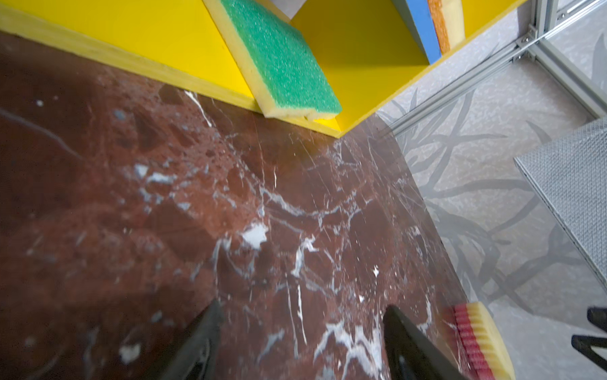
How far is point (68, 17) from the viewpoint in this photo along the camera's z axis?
0.344ft

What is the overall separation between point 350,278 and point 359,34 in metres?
0.270

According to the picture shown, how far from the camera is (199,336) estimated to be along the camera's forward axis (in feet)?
0.252

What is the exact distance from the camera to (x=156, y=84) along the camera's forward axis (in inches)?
5.47

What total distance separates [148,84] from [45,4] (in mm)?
45

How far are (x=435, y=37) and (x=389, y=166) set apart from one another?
0.976 ft

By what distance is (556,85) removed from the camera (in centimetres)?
53.2

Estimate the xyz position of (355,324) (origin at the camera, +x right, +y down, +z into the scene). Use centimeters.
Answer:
(4.2, 10.2, 18.4)

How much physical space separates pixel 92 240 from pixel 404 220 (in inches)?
16.28

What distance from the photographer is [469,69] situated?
2.054ft

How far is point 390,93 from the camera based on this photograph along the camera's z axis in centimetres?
27.5

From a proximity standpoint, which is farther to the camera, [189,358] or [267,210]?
[267,210]

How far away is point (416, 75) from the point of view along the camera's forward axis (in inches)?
10.14

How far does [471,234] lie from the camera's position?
1.919ft

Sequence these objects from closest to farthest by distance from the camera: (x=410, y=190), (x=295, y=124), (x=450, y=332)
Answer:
1. (x=295, y=124)
2. (x=450, y=332)
3. (x=410, y=190)

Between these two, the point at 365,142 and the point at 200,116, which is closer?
the point at 200,116

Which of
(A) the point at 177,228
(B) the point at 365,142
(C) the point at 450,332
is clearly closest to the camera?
(A) the point at 177,228

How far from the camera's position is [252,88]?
0.187m

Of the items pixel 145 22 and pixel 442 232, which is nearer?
pixel 145 22

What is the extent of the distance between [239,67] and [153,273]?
16.0 cm

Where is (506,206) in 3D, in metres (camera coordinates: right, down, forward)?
(0.491, 0.037, 0.552)

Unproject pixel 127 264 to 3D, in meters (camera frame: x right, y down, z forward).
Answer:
(-0.072, 0.029, 0.092)

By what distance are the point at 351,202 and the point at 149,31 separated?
0.230 m
